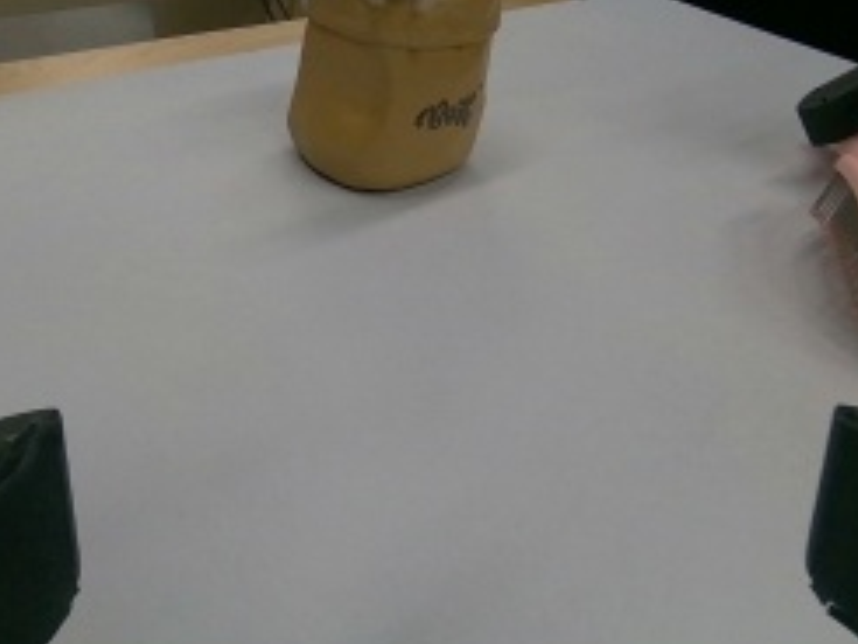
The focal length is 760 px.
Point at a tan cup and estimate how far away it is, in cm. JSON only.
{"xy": [393, 57], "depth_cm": 28.4}
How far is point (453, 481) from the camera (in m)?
0.204
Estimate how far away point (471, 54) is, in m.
0.299
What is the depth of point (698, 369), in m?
0.252
